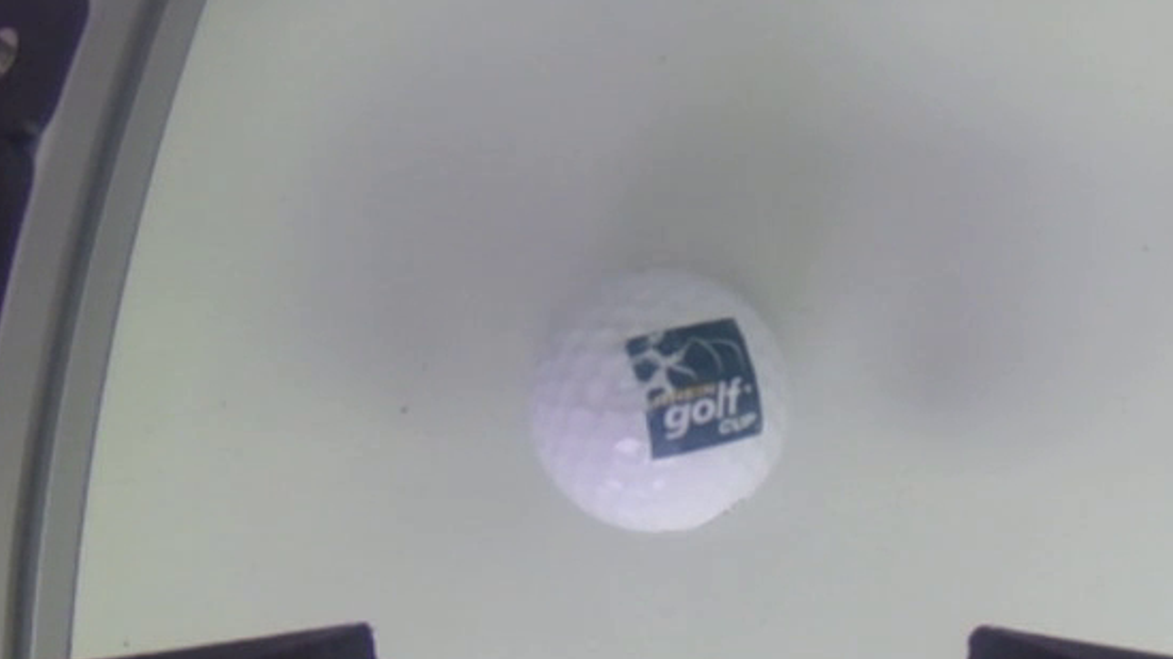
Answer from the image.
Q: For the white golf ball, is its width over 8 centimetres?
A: No.
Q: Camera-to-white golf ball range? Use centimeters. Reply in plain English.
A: I'd say 14.2 centimetres.
